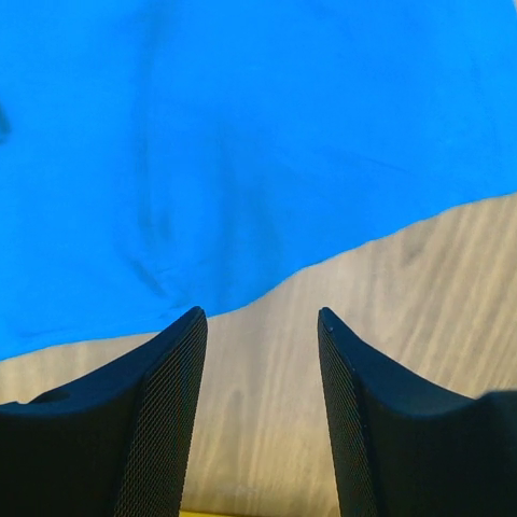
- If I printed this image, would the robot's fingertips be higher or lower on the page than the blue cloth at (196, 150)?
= lower
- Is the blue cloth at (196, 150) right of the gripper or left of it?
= left
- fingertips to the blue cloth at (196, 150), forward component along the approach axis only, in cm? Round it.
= 7
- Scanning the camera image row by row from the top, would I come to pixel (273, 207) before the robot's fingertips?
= yes
